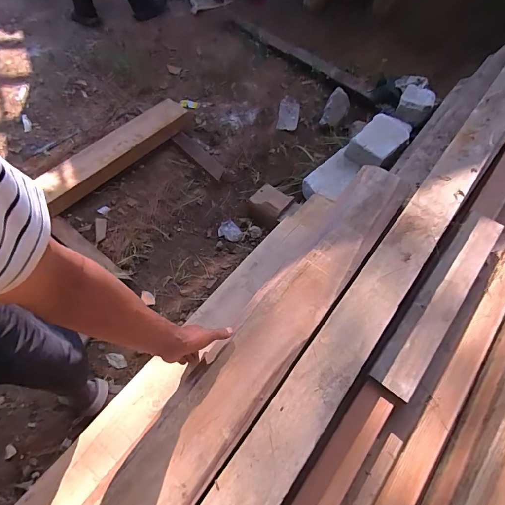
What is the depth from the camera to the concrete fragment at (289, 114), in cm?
166.6
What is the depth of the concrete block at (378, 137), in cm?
134.3
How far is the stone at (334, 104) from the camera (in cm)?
164.4
